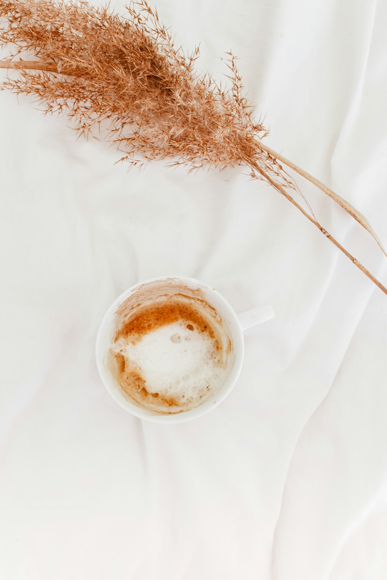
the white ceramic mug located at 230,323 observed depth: 0.35 m
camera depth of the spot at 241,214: 0.37 m
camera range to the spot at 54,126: 0.37 m
